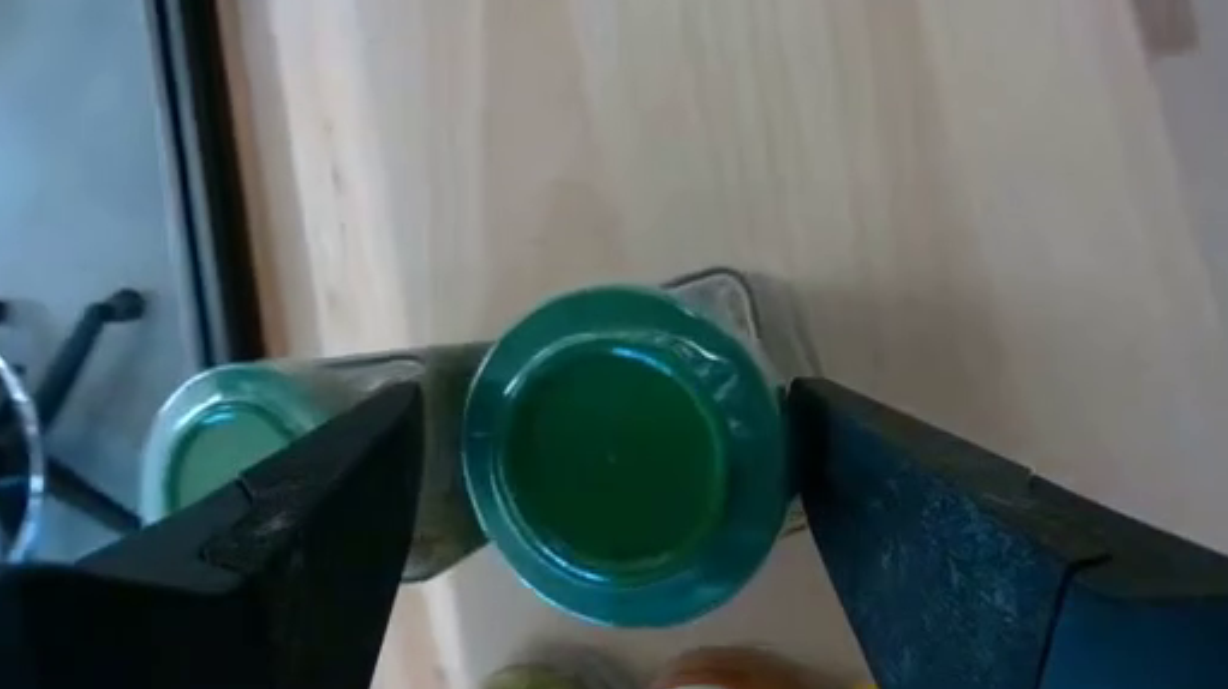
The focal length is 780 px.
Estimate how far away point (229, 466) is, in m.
0.122
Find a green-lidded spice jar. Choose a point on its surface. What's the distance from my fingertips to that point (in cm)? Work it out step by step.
Where the fingertips would meet: at (612, 413), depth ≈ 11.0 cm
Green-lidded spice jar: at (623, 440), depth ≈ 10.0 cm
Ahead = object depth - fingertip depth = 10.0 - 11.0 = -1.0 cm
Right of the fingertips ≈ 0.1 cm
Down from the fingertips ≈ 0.2 cm
Distance = √(ahead² + right² + down²) = √((-1.0)² + 0.1² + 0.2²) = 1.0 cm
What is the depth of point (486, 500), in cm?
10.7
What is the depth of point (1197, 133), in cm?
19.8
